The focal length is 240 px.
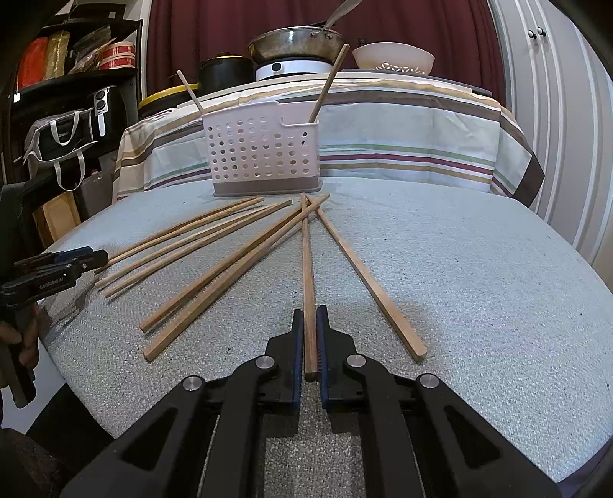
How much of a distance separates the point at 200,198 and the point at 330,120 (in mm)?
318

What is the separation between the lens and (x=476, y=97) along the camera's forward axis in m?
0.33

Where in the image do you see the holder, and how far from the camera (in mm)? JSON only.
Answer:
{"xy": [260, 153], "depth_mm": 321}

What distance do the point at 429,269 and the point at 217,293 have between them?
0.16 meters

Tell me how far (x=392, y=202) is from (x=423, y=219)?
0.06 meters

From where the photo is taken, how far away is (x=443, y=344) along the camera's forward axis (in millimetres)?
106

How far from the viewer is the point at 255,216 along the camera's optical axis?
26.3cm

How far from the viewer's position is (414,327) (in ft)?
0.39

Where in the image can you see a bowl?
(392, 59)

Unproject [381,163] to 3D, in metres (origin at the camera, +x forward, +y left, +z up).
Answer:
(0.471, -0.161, 0.210)

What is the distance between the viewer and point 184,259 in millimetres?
197

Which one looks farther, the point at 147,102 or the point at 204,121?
the point at 147,102

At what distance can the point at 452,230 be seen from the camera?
216 mm

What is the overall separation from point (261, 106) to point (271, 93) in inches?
9.41

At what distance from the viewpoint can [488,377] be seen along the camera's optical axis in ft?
0.27

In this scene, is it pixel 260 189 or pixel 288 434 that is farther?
pixel 260 189

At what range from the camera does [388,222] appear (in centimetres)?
23.7

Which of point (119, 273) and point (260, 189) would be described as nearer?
point (119, 273)

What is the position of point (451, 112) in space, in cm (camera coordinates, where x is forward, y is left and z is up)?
(36.0, -30.6, 31.3)
